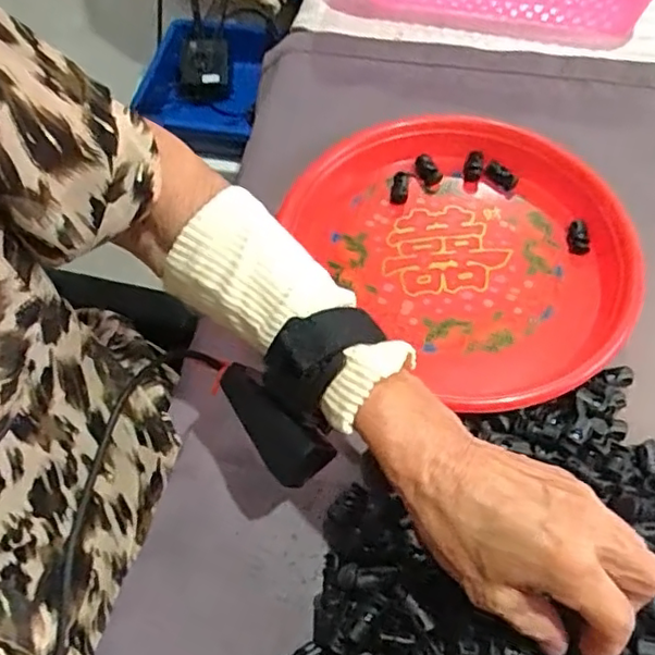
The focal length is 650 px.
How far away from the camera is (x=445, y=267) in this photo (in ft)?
1.61

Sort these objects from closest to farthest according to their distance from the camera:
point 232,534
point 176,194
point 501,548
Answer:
point 501,548 → point 176,194 → point 232,534

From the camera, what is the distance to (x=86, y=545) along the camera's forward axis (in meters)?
0.36

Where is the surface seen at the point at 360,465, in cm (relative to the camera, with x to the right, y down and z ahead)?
(2.1, 8.8, 41.6)

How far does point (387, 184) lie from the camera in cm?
53.3

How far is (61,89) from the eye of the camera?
28.7cm

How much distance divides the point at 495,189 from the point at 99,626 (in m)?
0.42

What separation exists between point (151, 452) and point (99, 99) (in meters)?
0.21

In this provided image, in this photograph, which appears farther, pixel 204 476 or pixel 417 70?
pixel 417 70

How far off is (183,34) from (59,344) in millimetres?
869

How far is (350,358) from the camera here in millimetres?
306

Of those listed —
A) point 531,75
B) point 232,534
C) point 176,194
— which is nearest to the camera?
point 176,194

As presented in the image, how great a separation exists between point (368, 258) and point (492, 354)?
0.383ft

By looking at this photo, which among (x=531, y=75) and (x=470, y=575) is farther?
(x=531, y=75)

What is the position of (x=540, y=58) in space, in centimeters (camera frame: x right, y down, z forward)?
(19.9, -25.1, 60.9)

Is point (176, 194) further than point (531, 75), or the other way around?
point (531, 75)

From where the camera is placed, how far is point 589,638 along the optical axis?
11.60 inches

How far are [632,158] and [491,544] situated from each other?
40.9 cm

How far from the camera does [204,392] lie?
439 millimetres

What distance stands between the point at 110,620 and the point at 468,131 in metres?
0.43

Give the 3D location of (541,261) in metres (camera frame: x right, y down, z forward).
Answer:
(0.161, -0.050, 0.491)

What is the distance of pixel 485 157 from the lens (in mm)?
534

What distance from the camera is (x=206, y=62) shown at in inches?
40.05
